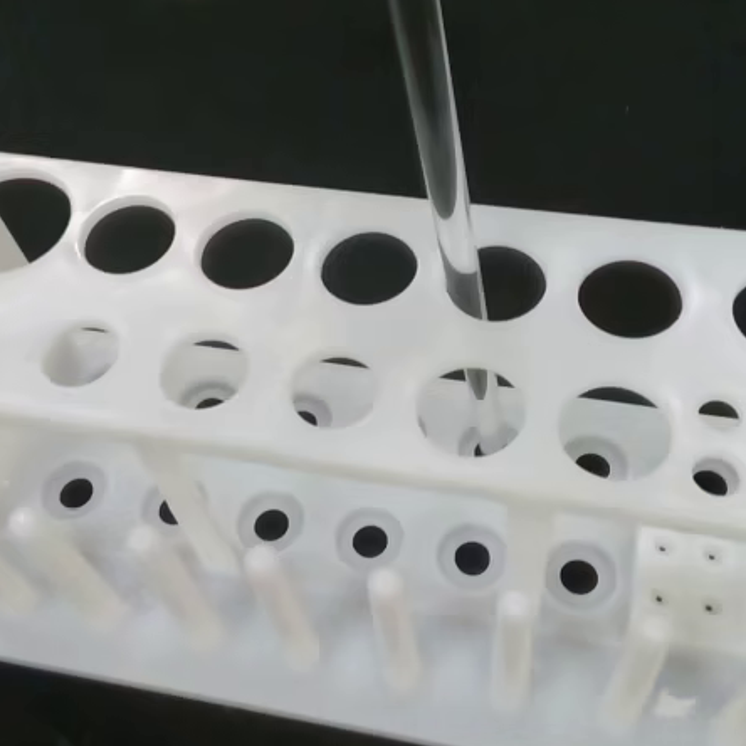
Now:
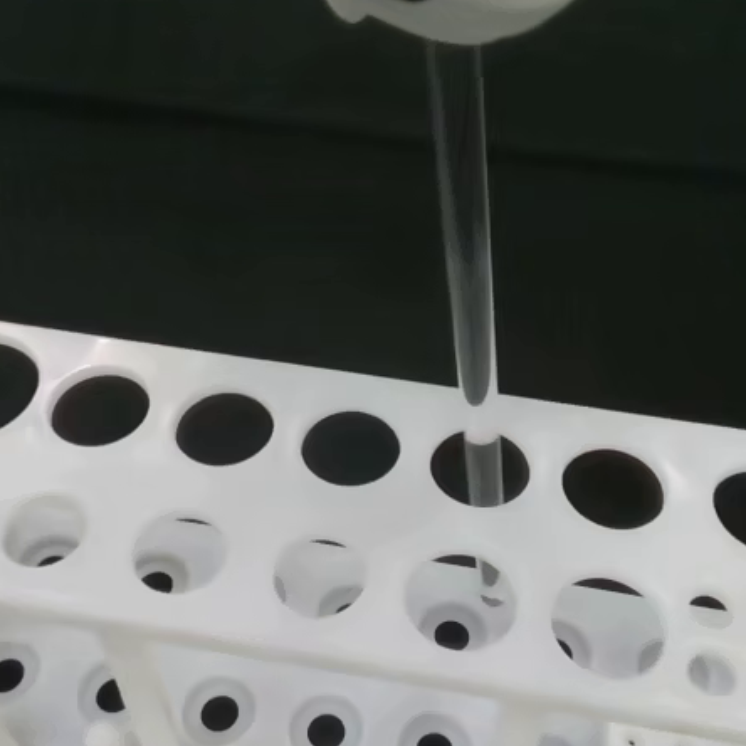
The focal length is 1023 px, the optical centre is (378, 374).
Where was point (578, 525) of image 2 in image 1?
[592, 336]
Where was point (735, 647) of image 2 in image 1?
[741, 450]
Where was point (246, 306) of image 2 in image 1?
[292, 137]
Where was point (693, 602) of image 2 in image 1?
[703, 407]
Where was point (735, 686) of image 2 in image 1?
[738, 487]
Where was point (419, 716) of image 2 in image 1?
[457, 526]
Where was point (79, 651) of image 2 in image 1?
[142, 470]
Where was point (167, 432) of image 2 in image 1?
[192, 258]
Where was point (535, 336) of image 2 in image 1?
[587, 155]
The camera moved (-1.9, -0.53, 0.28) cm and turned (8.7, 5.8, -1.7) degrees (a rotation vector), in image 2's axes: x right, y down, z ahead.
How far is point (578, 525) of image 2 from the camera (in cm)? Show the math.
Match in image 1: (592, 336)
Lens distortion: small
With the camera's turn undone = (592, 336) rotated by (-8.7, -5.8, 1.7) degrees = (485, 496)
Disparity in x = 485 − 578 = -93 px
Pixels from centre = 485 − 378 = 107 px
Depth = (focal length × move right − pixels from centre × move ahead) ÷ disparity = (1023 × (-1.9) − 107 × 0.28) ÷ (-93) = (-1943.7 − 29.96) ÷ (-93) = -1973.66 ÷ (-93) = 21.2 cm
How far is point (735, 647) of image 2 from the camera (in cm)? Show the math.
Match in image 1: (741, 450)
Lens distortion: small
With the camera's turn undone = (741, 450) rotated by (-8.7, -5.8, 1.7) degrees = (630, 614)
Disparity in x = 630 − 735 = -105 px
Pixels from centre = 630 − 378 = 252 px
Depth = (focal length × move right − pixels from centre × move ahead) ÷ disparity = (1023 × (-1.9) − 252 × 0.28) ÷ (-105) = (-1943.7 − 70.56) ÷ (-105) = -2014.26 ÷ (-105) = 19.2 cm
